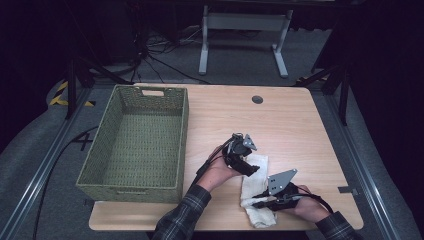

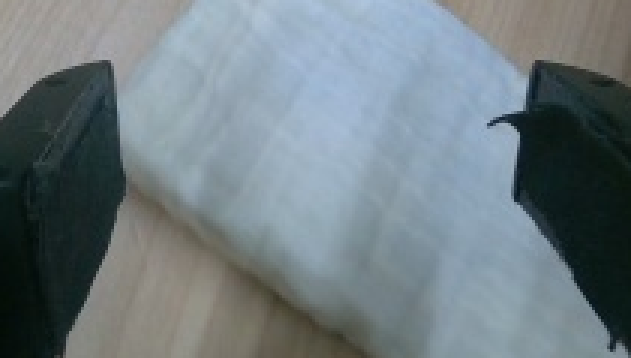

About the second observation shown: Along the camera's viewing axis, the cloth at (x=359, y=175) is 15.5 cm out.
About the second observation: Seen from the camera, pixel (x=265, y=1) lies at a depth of 16.8 cm.
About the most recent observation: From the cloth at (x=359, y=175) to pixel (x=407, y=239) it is 1.8 cm.
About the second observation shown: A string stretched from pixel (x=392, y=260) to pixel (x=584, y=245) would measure 6.7 cm.
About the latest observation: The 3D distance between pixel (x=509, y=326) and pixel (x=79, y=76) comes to 10.5 cm.
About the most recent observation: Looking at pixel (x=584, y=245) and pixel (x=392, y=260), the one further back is pixel (x=392, y=260).
